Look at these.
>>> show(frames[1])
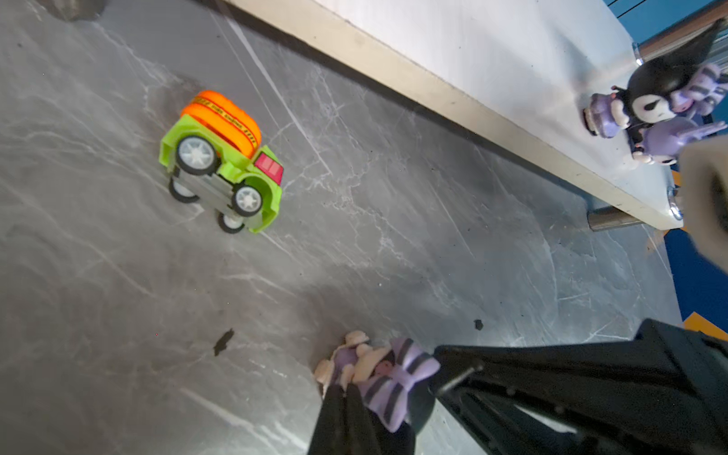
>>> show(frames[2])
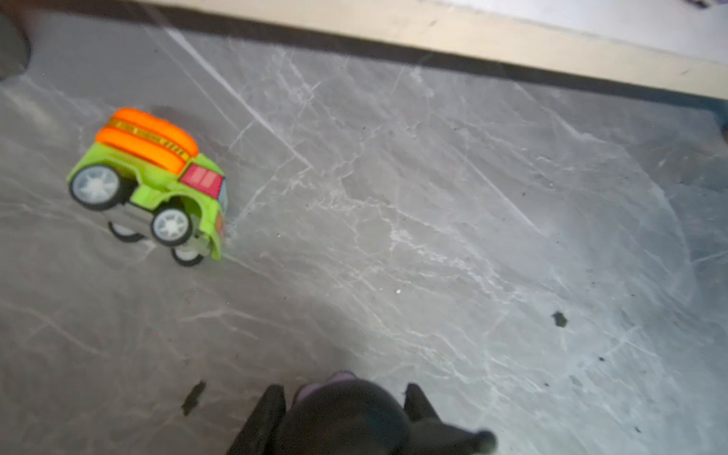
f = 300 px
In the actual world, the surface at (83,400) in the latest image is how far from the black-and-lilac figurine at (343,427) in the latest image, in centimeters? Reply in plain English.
Straight-line distance, the surface at (83,400) in the latest image to the black-and-lilac figurine at (343,427) in the latest image: 8.9 cm.
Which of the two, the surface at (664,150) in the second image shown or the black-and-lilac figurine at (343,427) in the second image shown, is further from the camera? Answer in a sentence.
Comparing the surface at (664,150) in the second image shown with the black-and-lilac figurine at (343,427) in the second image shown, the object at greater depth is the surface at (664,150) in the second image shown.
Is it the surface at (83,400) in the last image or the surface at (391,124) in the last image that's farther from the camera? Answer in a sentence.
Of the surface at (83,400) in the last image and the surface at (391,124) in the last image, the camera is farther from the surface at (391,124) in the last image.
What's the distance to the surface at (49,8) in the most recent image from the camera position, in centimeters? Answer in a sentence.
The z-distance from the camera to the surface at (49,8) in the most recent image is 11.7 cm.
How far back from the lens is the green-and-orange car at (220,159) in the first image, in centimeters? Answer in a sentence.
The camera sees the green-and-orange car at (220,159) in the first image at a depth of 11.0 cm.
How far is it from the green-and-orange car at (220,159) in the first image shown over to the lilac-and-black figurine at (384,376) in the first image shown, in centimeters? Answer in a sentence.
The 3D distance between the green-and-orange car at (220,159) in the first image shown and the lilac-and-black figurine at (384,376) in the first image shown comes to 9.6 cm.
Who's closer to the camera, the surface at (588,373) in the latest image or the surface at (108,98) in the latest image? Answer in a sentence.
The nearer to the camera, of the surface at (588,373) in the latest image and the surface at (108,98) in the latest image, is the surface at (108,98) in the latest image.
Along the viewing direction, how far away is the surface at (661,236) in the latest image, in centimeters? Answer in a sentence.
The camera sees the surface at (661,236) in the latest image at a depth of 20.2 cm.
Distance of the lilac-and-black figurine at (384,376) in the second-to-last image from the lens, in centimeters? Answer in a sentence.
The camera depth at the lilac-and-black figurine at (384,376) in the second-to-last image is 11.1 cm.
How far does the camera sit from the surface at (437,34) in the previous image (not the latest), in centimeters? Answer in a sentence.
The estimated depth of the surface at (437,34) in the previous image (not the latest) from the camera is 13.6 cm.
